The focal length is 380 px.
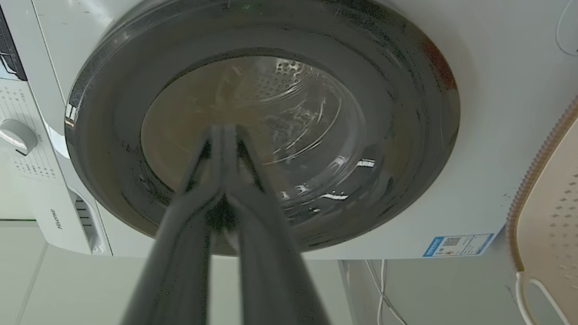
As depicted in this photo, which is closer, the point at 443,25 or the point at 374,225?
the point at 443,25

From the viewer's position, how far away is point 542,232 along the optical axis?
0.562 meters

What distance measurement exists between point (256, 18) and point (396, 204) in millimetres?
374

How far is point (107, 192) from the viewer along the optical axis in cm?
51.4

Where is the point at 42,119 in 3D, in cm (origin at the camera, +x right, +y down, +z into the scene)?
(-33.2, -5.5, 46.5)

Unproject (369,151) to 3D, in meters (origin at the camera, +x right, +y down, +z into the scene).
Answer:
(0.107, -0.017, 0.551)

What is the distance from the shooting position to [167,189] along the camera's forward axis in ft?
1.860

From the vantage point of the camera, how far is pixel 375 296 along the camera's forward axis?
147.6cm

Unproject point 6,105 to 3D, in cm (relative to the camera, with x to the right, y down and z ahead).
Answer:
(-37.5, -7.3, 44.6)

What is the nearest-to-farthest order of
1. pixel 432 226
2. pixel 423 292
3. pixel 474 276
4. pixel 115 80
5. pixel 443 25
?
pixel 115 80, pixel 443 25, pixel 432 226, pixel 474 276, pixel 423 292

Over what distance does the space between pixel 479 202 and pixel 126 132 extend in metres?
0.576

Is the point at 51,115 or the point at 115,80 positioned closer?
the point at 115,80

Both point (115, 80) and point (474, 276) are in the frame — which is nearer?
point (115, 80)

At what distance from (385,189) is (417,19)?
9.74 inches

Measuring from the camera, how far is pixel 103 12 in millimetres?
369

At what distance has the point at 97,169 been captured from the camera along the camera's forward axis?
478 millimetres

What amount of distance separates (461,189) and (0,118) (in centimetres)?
70.1

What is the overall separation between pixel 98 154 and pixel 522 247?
0.560 m

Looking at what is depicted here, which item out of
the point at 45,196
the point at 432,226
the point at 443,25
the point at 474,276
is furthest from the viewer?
the point at 474,276

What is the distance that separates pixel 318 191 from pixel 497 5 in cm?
34.6

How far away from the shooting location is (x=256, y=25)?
36.1 centimetres

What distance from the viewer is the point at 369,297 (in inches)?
59.95

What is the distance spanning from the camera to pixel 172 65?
0.385 meters
